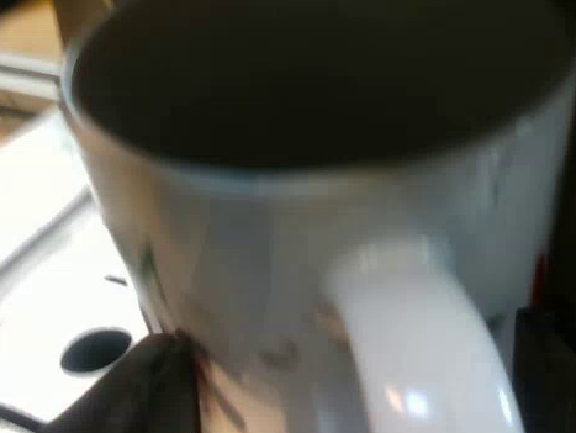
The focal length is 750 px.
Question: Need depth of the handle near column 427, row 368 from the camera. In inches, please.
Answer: The camera is 3.5 in from the handle near column 427, row 368.

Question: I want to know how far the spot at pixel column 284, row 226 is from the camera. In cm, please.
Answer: 10.0 cm, roughly.

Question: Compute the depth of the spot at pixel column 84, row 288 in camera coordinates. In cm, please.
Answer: 22.4 cm.

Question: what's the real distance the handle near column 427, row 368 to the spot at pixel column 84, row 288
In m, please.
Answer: My estimate is 0.154 m.

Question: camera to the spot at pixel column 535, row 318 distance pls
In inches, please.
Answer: Maybe 4.1 in.

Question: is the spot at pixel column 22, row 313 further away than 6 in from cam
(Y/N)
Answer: Y

